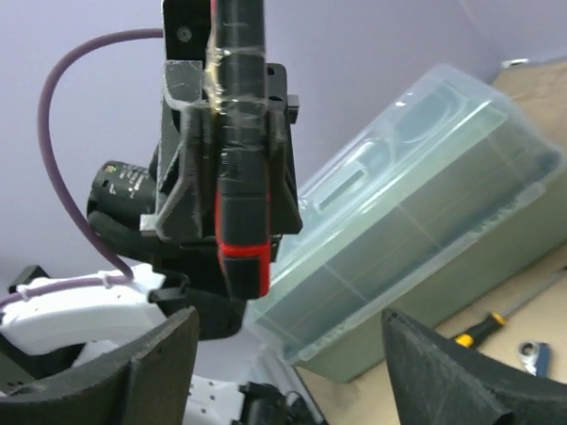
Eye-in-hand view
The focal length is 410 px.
Query: Would cropping away the left half of the photo leave the part of the box at pixel x=442, y=203 in it?
Result: yes
Query: To protect a centred gripper from the box at pixel x=442, y=203, on which side should a bumper pad go, left or right?
Result: right
